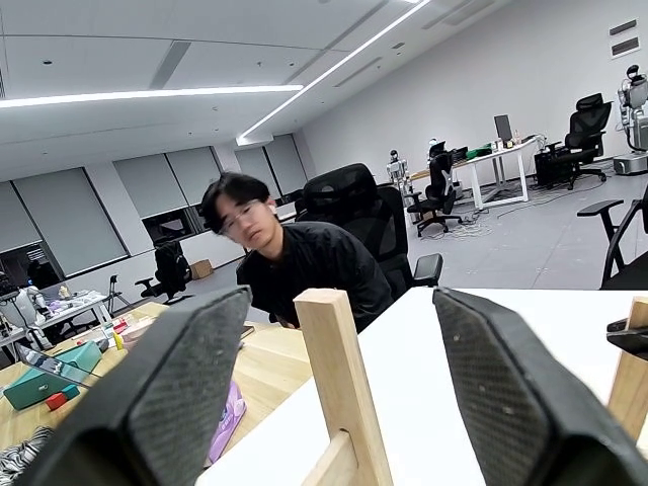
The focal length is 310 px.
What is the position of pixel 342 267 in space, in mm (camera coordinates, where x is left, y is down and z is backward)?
(-26, 4, -921)

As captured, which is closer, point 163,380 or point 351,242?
point 163,380

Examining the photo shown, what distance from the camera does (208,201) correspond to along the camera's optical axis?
86.7 cm

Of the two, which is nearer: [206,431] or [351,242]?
[206,431]

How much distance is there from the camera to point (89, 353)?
3.362ft

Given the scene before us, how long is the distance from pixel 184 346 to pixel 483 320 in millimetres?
65

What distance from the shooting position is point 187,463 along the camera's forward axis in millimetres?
63

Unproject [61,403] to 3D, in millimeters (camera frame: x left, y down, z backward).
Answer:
(747, 374, -833)

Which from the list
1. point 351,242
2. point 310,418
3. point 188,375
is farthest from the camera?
point 351,242

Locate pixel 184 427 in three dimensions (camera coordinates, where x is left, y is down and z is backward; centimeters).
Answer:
(3.0, 3.3, -6.2)

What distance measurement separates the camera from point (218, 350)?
78 mm

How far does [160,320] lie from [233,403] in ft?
1.766

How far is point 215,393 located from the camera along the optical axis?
0.076 m

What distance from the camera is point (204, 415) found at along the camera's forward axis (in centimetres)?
7.0

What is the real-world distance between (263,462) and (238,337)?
39.5 centimetres

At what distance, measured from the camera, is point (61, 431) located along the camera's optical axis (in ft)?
0.151

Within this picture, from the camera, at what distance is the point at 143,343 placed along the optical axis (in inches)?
2.44

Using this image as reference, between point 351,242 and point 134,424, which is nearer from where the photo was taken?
point 134,424

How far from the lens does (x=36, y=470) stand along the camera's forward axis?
4.3 centimetres

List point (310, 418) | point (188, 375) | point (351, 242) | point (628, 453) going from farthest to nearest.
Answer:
point (351, 242) > point (310, 418) > point (188, 375) > point (628, 453)

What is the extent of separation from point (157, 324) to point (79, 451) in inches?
1.03

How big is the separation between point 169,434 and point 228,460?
45.2 centimetres
